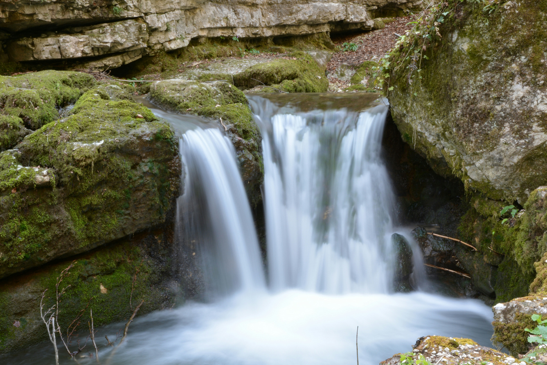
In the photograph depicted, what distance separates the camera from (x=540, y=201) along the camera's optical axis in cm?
420

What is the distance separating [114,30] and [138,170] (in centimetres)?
565

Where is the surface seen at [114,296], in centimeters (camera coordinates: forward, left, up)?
(485, 199, -142)

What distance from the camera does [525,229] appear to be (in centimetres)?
446

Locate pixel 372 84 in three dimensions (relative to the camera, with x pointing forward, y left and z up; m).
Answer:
(11.44, -2.78, 2.76)

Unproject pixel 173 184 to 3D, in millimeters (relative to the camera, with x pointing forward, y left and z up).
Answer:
(5125, 1308, -32)

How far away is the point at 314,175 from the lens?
656 centimetres

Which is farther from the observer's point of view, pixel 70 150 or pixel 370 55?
pixel 370 55

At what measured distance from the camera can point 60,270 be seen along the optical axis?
4.47 metres

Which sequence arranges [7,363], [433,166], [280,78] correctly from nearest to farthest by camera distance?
[7,363]
[433,166]
[280,78]

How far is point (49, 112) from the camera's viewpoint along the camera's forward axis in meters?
5.33

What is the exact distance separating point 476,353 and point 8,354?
14.8 ft

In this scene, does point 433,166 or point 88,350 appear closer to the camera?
point 88,350

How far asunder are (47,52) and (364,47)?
33.3 feet

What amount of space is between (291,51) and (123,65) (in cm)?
539

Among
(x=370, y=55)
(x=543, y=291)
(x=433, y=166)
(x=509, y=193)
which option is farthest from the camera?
(x=370, y=55)

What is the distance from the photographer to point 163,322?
497 cm

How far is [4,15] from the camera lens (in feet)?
23.7

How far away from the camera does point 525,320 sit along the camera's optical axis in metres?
2.46

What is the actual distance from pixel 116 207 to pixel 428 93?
420cm

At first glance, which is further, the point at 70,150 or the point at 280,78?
the point at 280,78

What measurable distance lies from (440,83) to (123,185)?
4113 mm

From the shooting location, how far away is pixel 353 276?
5.95 meters
